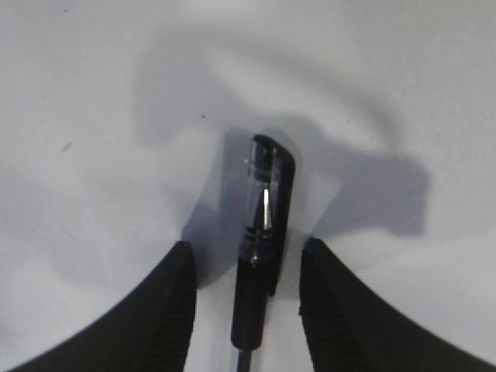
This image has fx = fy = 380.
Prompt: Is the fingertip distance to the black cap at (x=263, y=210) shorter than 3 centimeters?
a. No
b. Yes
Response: b.

